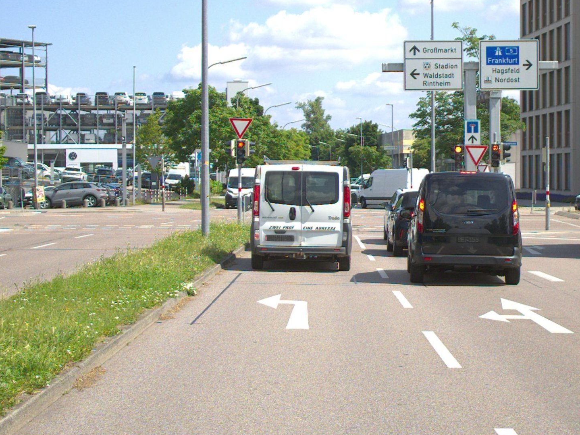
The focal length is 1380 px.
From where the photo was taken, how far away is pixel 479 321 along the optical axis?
16240 millimetres

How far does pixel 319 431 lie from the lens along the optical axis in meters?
8.70

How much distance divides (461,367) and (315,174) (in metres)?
13.4

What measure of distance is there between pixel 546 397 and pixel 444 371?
58.2 inches

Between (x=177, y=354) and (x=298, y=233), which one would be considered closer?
(x=177, y=354)

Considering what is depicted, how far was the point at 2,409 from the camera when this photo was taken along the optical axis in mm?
8000

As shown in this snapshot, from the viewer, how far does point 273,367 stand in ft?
38.5

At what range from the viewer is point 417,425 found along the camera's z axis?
8.82 m

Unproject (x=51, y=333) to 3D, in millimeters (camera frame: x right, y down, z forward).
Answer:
(-1988, 959, 11597)

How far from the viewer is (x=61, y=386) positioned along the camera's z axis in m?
9.62

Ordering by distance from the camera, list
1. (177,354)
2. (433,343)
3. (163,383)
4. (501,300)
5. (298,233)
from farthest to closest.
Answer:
(298,233) → (501,300) → (433,343) → (177,354) → (163,383)

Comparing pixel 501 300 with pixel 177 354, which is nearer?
pixel 177 354

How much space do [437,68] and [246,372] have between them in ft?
125

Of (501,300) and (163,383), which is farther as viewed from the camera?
(501,300)

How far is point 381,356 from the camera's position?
12.6 meters

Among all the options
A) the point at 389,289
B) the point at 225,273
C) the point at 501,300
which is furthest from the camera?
the point at 225,273

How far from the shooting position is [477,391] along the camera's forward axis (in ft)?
34.2

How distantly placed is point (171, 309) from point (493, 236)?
24.9 feet

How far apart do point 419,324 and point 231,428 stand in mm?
7105

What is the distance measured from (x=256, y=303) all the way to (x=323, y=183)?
712cm

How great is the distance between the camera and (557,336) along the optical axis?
1462 centimetres

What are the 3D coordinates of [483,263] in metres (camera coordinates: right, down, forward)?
(3.09, 0.72, 21.96)

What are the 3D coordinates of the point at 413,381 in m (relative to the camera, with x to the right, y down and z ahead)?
(0.98, 1.30, 11.01)
